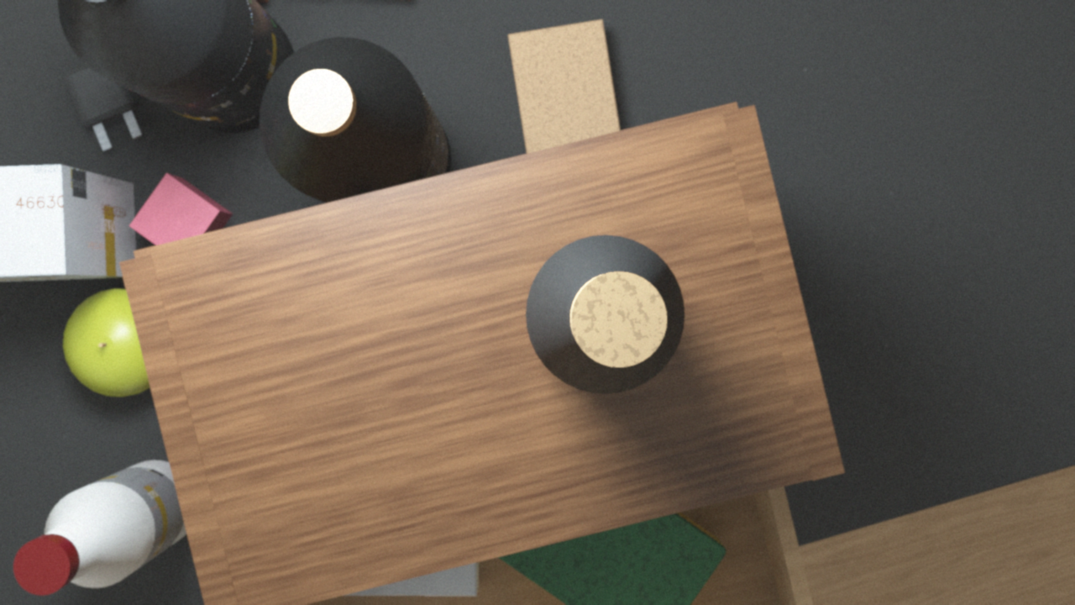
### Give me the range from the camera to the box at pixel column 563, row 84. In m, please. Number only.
0.976

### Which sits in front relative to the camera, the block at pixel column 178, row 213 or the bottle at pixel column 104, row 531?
bottle

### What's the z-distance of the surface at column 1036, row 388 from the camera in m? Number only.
1.009

